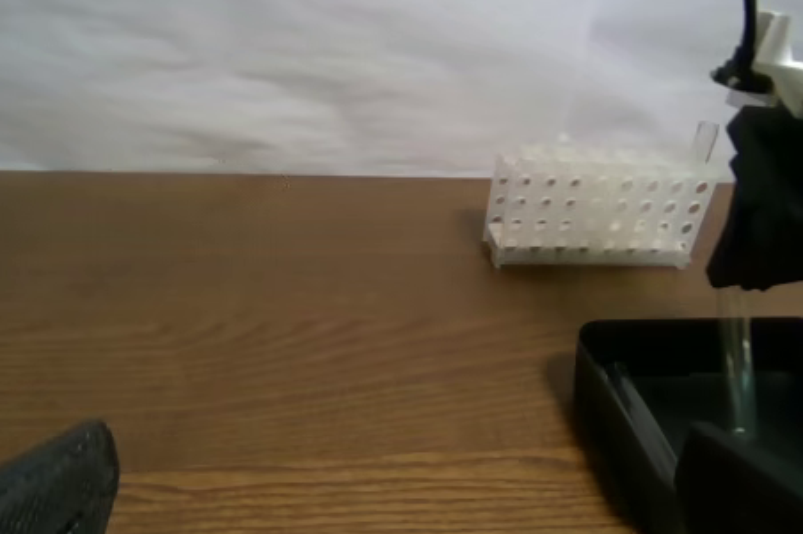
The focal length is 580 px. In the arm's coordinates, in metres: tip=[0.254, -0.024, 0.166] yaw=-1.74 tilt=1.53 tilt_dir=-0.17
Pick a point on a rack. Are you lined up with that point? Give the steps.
Rack: at (601, 208)
Going straight down, the gripper lands: below the image
Error right in the image ≈ 0.168 m
Error up in the image ≈ 0.372 m
Image right, in the arm's axes = (cos(yaw), sin(yaw)) = (cos(-1.74), sin(-1.74)) = (-0.168, -0.986)
Image up, in the arm's axes = (-sin(yaw), cos(yaw)) = (0.986, -0.168)
Move = error right × image right + error up × image up = 0.168 × (-0.168, -0.986) + 0.372 × (0.986, -0.168) = (0.339, -0.228) m
New position = tip + move = (0.254, -0.024) + (0.339, -0.228) = (0.593, -0.252) m
Distance to move = √(0.339² + (-0.228)²) = 0.409 m
Lined up (within 0.02 m)? 0.409 ≥ 0.02, so no
